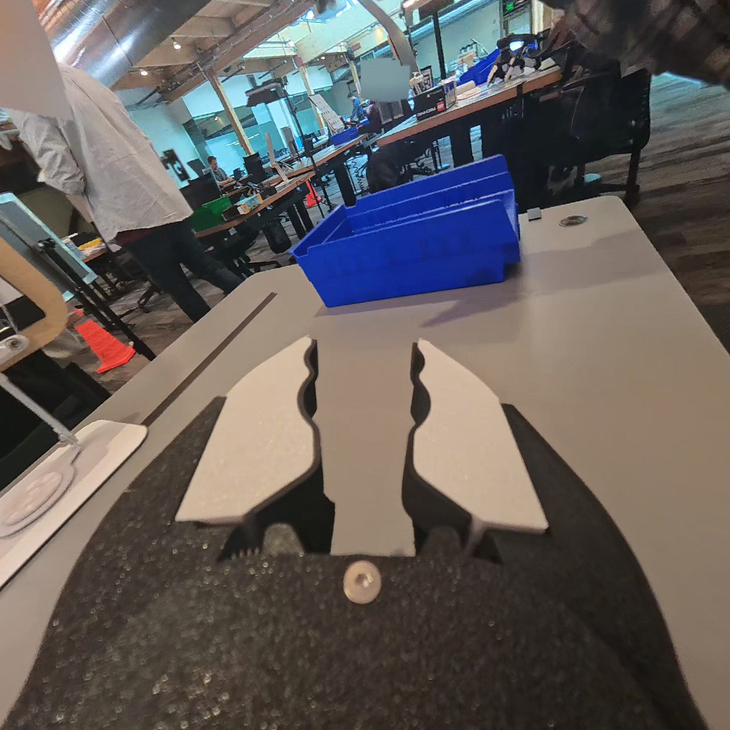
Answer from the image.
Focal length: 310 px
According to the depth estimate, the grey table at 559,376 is 25.9 cm from the camera.
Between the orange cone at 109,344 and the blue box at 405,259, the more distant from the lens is the orange cone.
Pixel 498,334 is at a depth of 32.4 cm.
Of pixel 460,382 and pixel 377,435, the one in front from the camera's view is pixel 460,382.
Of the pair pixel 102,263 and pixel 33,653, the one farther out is pixel 102,263.
